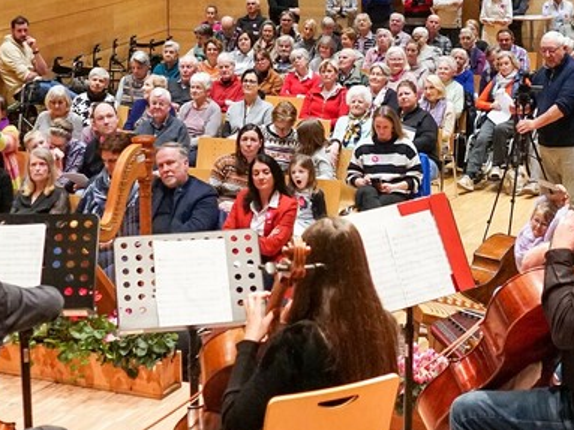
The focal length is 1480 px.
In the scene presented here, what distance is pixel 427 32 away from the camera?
13.9m

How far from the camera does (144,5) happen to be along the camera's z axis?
16663 mm

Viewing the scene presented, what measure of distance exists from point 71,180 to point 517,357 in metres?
5.07

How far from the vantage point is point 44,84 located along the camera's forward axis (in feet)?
40.5

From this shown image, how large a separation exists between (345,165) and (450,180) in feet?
7.69

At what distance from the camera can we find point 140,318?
14.2 feet

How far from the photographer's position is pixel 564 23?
598 inches

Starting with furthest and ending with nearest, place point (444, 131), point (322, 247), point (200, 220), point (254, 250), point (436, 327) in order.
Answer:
point (444, 131) → point (200, 220) → point (436, 327) → point (254, 250) → point (322, 247)

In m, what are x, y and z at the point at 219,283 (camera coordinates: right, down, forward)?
(-0.20, 0.20, 4.36)

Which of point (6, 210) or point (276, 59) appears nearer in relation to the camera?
point (6, 210)

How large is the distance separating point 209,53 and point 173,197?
19.2ft

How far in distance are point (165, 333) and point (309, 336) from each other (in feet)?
8.68

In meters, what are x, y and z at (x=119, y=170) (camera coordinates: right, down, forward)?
(-0.84, -0.23, 7.57)

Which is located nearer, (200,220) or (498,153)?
(200,220)

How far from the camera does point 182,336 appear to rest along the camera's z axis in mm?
6266

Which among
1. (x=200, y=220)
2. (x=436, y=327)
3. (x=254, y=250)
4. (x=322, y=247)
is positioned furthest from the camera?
(x=200, y=220)

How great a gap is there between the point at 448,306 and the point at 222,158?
2489 millimetres

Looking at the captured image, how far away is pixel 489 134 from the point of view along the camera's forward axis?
1091cm

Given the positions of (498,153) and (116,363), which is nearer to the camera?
(116,363)

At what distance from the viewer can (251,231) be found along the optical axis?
4412 millimetres

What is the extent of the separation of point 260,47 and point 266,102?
8.94 feet

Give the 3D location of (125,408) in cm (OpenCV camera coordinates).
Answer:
(-63, 76, 587)

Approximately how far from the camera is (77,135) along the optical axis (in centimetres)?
945
